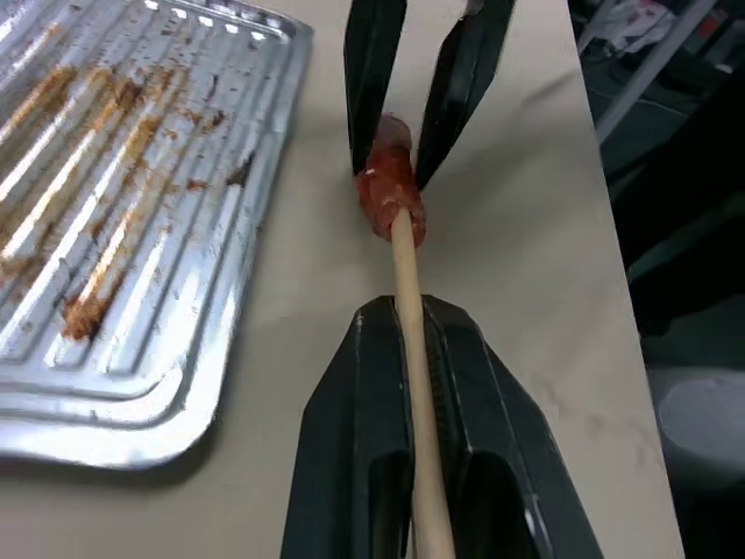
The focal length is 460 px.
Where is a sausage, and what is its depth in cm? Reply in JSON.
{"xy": [387, 183], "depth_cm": 14.5}
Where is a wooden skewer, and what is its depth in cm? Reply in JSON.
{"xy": [433, 532], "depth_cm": 6.3}
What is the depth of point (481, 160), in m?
0.20
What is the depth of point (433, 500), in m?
0.06
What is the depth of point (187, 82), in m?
0.19
